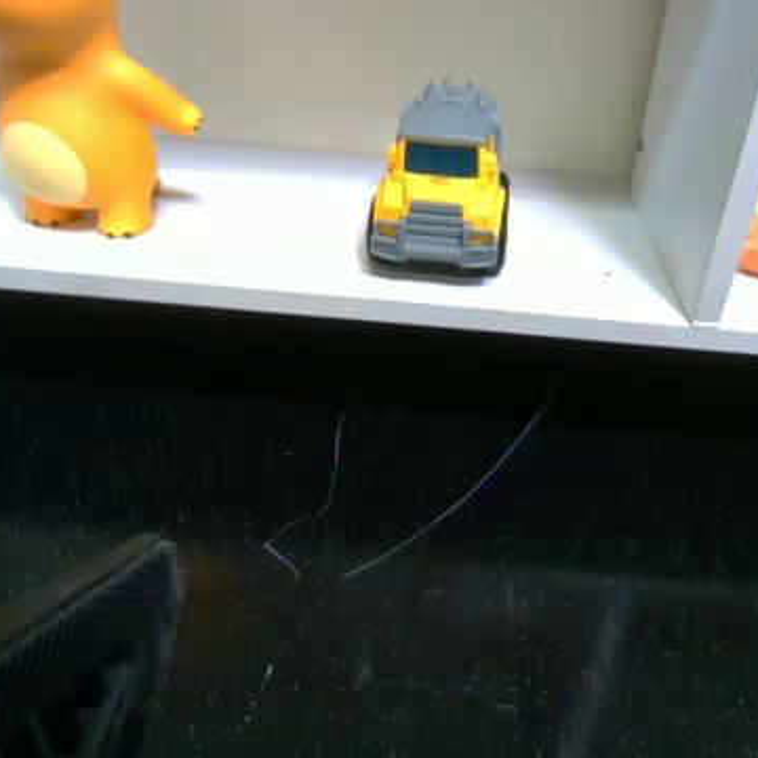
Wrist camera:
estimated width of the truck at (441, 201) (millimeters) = 53
